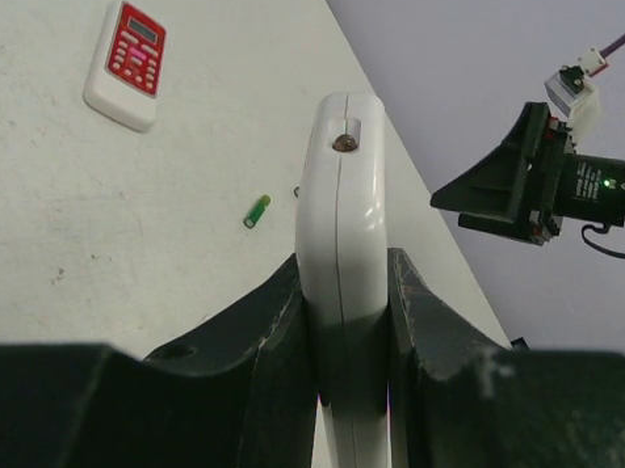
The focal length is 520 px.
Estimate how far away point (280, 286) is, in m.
0.11
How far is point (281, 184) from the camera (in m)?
0.54
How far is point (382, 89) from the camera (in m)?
0.93
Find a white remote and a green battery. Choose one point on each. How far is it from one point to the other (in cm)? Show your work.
White remote: at (121, 85), depth ≈ 39.8 cm
Green battery: at (256, 213), depth ≈ 46.6 cm
Difference across the image ≈ 13.6 cm
Depth difference = 46.6 - 39.8 = 6.8 cm
Total distance = √(difference across the image² + depth difference²) = √(13.6² + 6.8²) = 15.2 cm
